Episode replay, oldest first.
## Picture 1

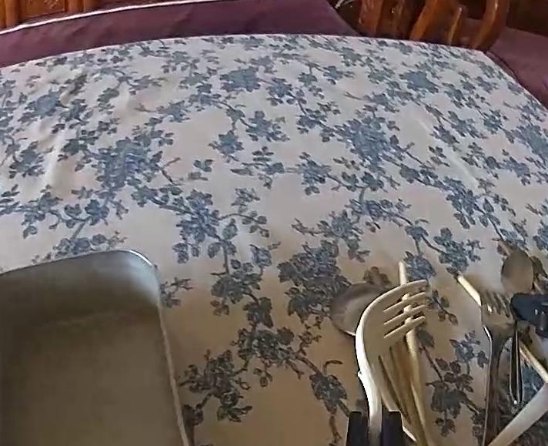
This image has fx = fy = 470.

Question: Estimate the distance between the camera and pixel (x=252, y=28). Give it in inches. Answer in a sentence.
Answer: The depth is 38.1 inches.

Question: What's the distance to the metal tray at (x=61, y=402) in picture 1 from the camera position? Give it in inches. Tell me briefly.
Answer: About 9.6 inches.

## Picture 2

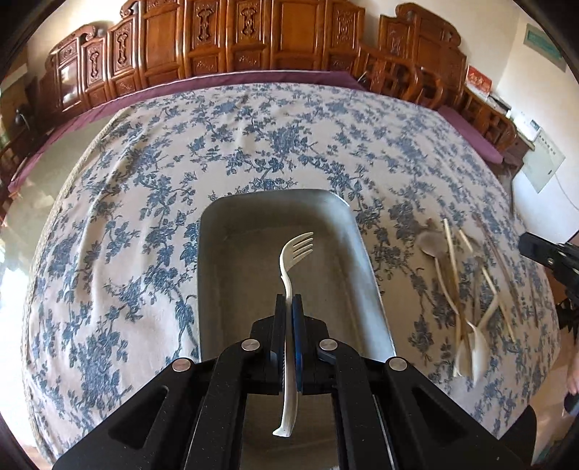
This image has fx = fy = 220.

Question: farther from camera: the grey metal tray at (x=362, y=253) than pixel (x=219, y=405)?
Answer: yes

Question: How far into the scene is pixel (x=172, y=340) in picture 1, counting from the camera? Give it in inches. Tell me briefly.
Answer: Around 11.1 inches.

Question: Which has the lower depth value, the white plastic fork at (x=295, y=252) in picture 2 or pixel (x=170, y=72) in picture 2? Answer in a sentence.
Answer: The white plastic fork at (x=295, y=252) in picture 2 is closer.

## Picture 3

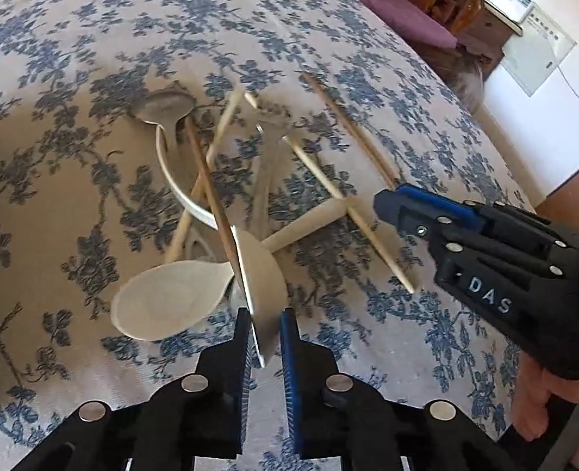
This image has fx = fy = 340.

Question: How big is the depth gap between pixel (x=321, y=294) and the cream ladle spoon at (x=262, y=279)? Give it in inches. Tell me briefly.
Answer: 2.2 inches more distance.

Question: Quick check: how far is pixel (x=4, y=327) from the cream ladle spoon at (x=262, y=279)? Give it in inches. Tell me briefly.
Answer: roughly 5.4 inches

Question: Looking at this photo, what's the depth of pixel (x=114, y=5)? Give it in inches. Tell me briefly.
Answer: Looks like 10.9 inches.

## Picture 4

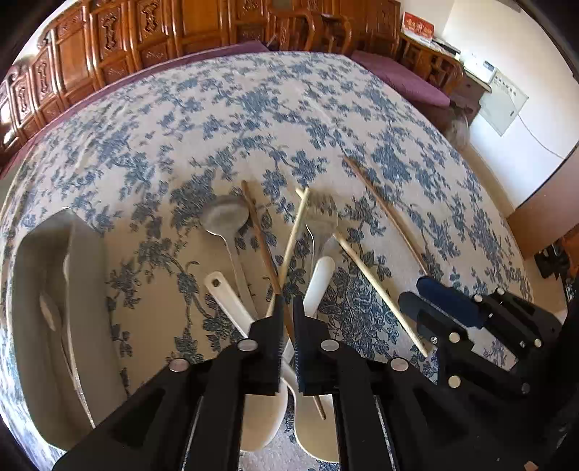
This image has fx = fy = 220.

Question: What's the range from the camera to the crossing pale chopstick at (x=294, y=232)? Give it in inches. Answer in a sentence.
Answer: That's 7.5 inches.

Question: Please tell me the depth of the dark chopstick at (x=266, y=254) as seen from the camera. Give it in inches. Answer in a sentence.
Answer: That's 7.1 inches.

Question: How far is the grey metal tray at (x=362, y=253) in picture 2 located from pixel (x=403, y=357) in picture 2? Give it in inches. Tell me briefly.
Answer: 4.4 inches or so.

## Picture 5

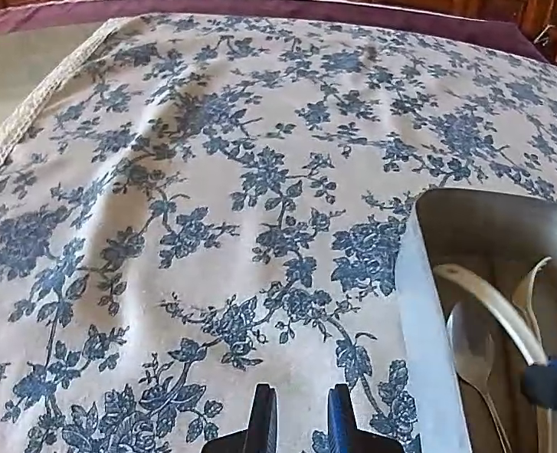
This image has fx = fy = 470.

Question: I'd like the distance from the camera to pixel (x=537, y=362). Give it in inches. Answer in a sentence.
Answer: Pixel (x=537, y=362) sits about 7.4 inches away.

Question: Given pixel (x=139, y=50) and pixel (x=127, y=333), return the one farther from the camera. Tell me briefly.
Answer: pixel (x=139, y=50)

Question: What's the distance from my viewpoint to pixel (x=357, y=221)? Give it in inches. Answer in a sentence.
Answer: The camera is 12.3 inches from pixel (x=357, y=221).

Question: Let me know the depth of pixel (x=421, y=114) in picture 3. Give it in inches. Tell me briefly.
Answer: 13.4 inches, roughly.

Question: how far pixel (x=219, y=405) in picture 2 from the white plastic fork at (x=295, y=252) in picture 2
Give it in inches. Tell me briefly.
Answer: Somewhere around 5.0 inches.

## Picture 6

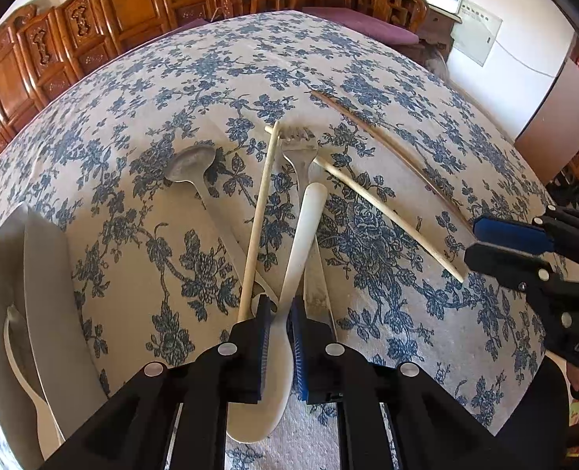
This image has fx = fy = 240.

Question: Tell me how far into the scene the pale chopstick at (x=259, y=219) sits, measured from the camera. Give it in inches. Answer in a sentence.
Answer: Its depth is about 5.9 inches.

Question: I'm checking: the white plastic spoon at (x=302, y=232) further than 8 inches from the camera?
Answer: no

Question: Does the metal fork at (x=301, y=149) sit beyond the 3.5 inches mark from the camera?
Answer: yes

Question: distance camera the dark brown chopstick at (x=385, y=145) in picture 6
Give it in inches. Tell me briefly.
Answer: 7.5 inches, roughly.

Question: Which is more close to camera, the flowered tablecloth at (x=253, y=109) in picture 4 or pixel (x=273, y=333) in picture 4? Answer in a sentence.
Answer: Pixel (x=273, y=333) in picture 4 is closest.

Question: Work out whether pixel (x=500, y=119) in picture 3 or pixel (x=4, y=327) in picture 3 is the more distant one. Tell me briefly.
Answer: Pixel (x=500, y=119) in picture 3.

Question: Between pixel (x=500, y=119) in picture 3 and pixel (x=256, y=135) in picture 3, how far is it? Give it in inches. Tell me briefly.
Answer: Around 70.2 inches, point to point.

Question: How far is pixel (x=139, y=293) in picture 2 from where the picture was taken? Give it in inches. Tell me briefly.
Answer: 7.1 inches.

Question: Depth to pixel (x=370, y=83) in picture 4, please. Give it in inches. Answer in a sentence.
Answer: That's 14.5 inches.

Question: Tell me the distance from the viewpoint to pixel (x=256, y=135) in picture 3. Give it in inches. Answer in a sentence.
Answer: The camera is 9.3 inches from pixel (x=256, y=135) in picture 3.

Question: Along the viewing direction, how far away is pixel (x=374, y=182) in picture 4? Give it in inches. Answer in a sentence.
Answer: Its depth is about 8.9 inches.

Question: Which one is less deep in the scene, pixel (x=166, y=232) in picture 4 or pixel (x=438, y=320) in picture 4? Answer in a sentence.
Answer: Pixel (x=438, y=320) in picture 4 is in front.

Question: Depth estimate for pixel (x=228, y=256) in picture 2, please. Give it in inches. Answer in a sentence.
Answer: The depth is 8.1 inches.

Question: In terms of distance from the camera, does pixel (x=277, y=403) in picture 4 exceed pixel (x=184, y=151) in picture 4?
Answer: no

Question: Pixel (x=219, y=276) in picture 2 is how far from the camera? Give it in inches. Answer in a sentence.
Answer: It's 7.6 inches away.

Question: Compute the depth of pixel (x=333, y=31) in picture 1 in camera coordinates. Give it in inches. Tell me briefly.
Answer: Roughly 39.2 inches.

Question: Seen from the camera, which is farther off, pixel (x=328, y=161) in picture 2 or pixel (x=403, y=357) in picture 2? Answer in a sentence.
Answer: Pixel (x=328, y=161) in picture 2 is farther.

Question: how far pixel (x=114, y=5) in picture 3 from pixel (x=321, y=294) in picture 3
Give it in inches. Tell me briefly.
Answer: Looks like 14.8 inches.

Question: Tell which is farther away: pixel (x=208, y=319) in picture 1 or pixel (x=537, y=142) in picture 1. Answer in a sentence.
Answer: That's pixel (x=537, y=142) in picture 1.

